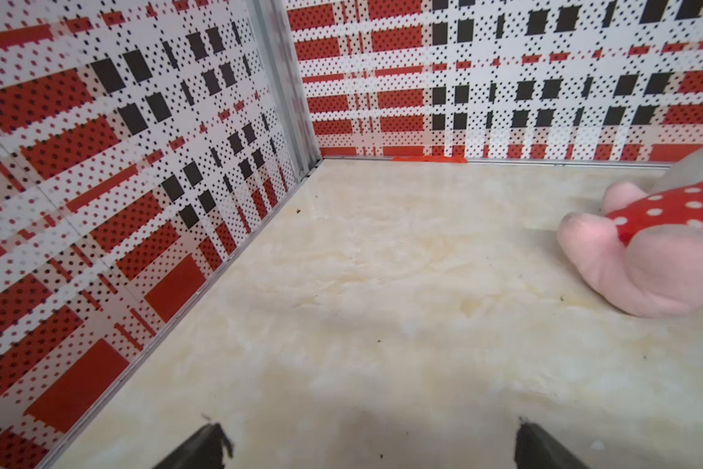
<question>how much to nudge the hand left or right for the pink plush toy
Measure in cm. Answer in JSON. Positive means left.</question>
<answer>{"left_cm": -16.9}</answer>
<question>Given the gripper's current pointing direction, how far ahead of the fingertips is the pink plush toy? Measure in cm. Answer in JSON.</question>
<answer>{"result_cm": 9.3}</answer>
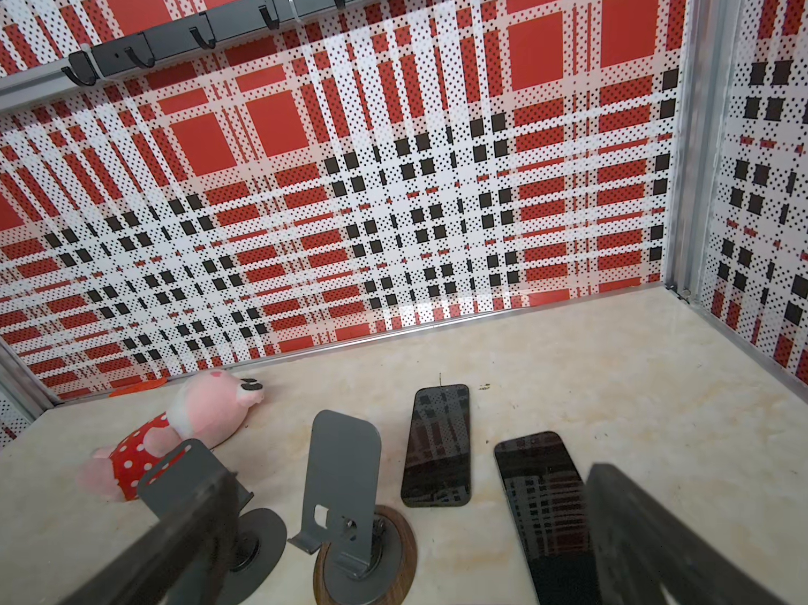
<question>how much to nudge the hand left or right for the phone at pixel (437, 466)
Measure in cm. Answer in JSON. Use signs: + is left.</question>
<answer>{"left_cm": -2.8}</answer>
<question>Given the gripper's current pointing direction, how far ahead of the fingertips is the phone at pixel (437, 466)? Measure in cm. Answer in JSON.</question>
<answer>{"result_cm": 20.2}</answer>
